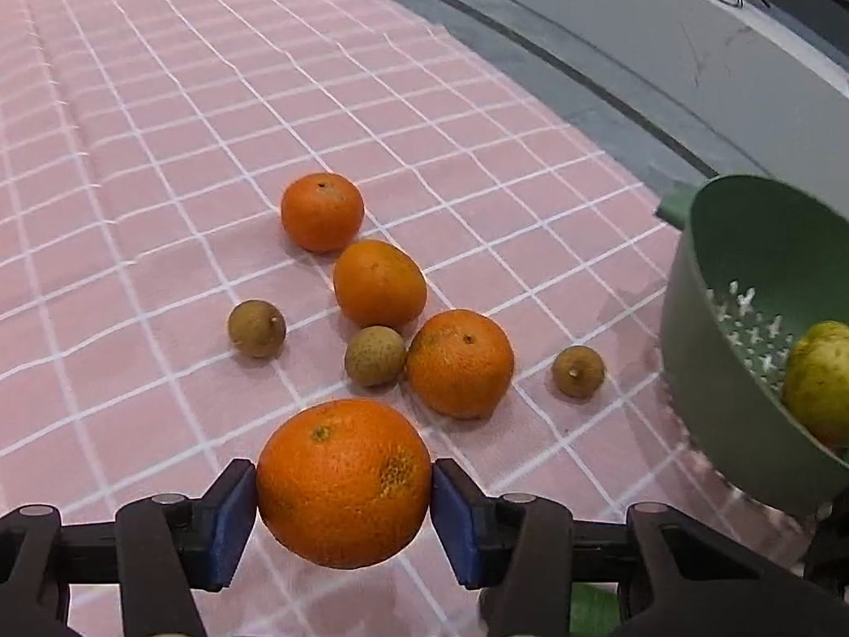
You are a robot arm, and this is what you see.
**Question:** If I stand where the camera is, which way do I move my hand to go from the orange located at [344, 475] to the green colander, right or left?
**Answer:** right

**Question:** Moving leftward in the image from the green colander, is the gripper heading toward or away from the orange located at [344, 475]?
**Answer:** toward

